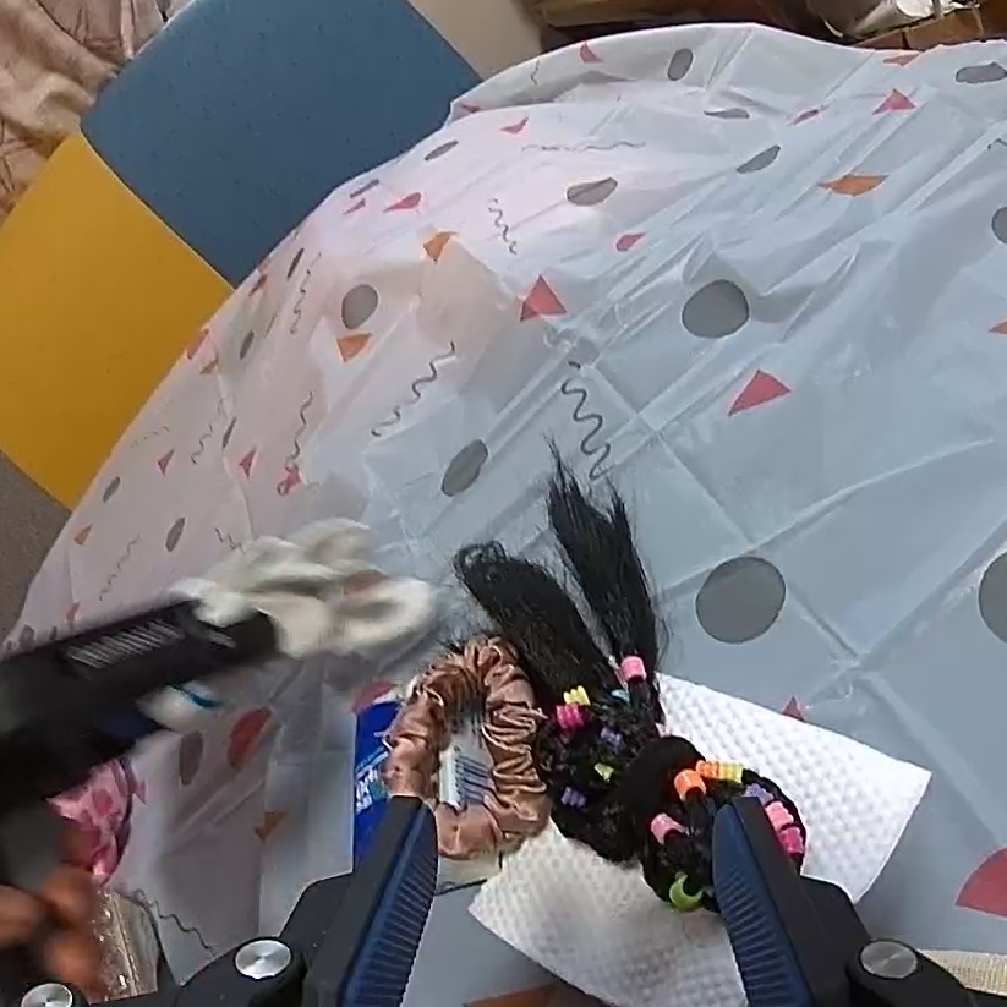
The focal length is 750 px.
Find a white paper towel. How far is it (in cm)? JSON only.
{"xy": [586, 915], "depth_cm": 20.8}
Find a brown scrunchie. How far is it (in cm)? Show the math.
Position in the image: (483, 678)
Edges: (423, 671), (516, 845)
Size in the image = sqrt((516 - 423)^2 + (845 - 671)^2) = 197 px
Real size ≈ 6.2 cm
Distance = focal length * real size / size in the image = 750 * 6.2 / 197 = 23.6 cm
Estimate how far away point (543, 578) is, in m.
0.244
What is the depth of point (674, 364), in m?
0.302
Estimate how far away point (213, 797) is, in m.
0.353
